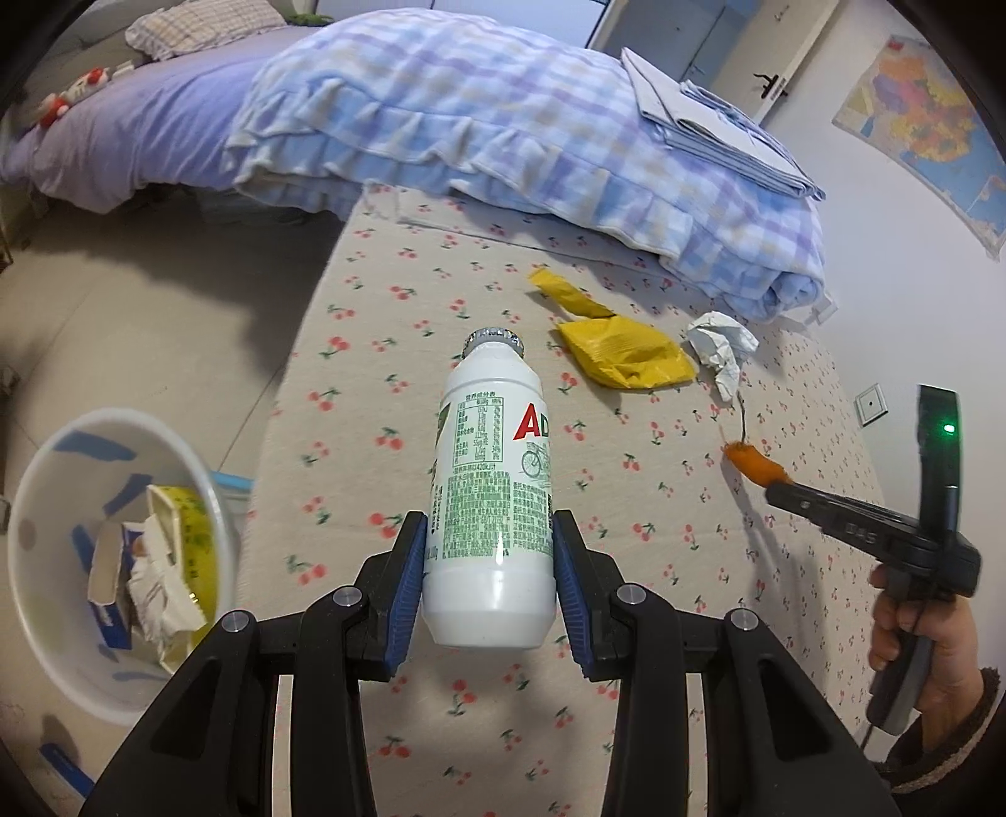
Input: If you covered the right half of this photo with your hand, would most of the cherry-print bed cover at (655, 534) still be visible?
Output: No.
Input: If the image were mistakenly rotated 180 degrees, which side of centre would the cherry-print bed cover at (655, 534) land on, right or left?
Output: Left.
